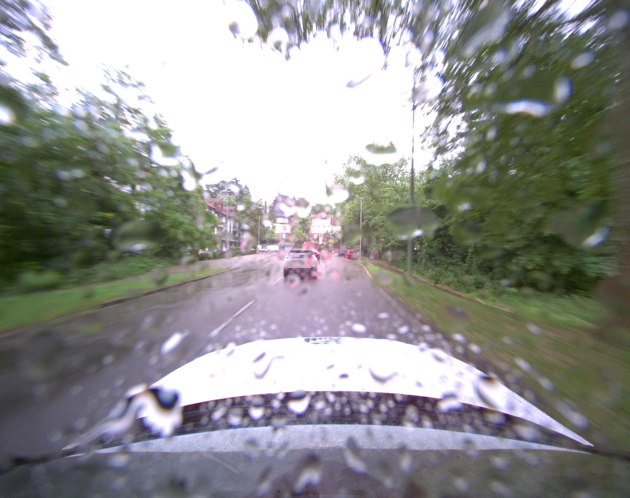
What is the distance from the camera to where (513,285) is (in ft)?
46.3

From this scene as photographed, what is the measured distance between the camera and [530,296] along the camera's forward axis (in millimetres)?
13039

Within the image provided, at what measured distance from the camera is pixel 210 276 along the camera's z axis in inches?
501

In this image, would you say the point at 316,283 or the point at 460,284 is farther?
the point at 460,284

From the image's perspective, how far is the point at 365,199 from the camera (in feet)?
117

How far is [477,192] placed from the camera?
27.3ft

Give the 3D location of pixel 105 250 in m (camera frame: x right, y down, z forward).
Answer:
(-15.71, 0.18, 17.32)

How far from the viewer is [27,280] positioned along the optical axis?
9764 millimetres

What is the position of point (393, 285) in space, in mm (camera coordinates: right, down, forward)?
(2598, 1320, 8299)

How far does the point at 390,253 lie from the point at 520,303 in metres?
27.2

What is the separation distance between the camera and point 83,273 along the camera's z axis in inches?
438

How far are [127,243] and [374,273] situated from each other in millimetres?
19796

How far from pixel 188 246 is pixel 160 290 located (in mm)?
12305

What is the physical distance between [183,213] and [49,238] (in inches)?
310

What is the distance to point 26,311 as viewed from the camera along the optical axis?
4934 millimetres

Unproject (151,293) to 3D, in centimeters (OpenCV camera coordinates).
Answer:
(-571, 154, 802)

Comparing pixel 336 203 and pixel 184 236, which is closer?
pixel 184 236

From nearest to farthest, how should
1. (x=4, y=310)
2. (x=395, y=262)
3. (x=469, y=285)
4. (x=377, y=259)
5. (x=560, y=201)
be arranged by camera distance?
(x=4, y=310) < (x=560, y=201) < (x=469, y=285) < (x=395, y=262) < (x=377, y=259)

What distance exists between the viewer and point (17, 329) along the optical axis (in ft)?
14.6

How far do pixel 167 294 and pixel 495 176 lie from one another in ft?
40.2

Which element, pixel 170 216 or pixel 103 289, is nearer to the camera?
pixel 103 289

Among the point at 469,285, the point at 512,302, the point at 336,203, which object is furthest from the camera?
the point at 336,203

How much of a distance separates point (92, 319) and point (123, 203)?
10337mm
